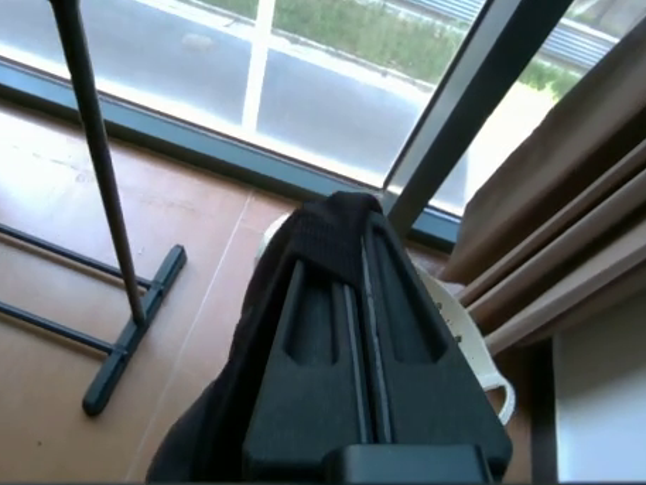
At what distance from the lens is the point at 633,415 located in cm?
86.3

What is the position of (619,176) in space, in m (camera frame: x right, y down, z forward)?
(0.481, -0.108, 0.745)

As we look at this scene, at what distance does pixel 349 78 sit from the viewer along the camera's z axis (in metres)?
1.038

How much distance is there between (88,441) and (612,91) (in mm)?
1100

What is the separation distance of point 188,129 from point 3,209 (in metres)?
0.481

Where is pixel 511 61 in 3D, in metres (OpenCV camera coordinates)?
(0.317, -0.305, 0.773)

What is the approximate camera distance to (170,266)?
40.09 inches

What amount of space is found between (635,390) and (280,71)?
0.994 metres

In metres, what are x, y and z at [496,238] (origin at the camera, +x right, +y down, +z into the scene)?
(0.382, -0.009, 1.012)

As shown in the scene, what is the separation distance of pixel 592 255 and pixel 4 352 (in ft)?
3.736

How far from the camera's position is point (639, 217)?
0.752 m

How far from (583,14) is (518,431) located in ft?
2.918

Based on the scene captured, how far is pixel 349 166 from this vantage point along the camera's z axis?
4.110ft

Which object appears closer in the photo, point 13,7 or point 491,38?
point 491,38

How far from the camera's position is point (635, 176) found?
0.746 metres

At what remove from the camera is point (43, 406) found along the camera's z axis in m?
0.852

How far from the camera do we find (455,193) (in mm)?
1202

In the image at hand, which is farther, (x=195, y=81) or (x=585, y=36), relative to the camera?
(x=195, y=81)

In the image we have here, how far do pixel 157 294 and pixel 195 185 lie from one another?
1.060 feet

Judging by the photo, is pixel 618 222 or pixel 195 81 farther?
pixel 195 81

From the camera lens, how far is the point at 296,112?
1155mm
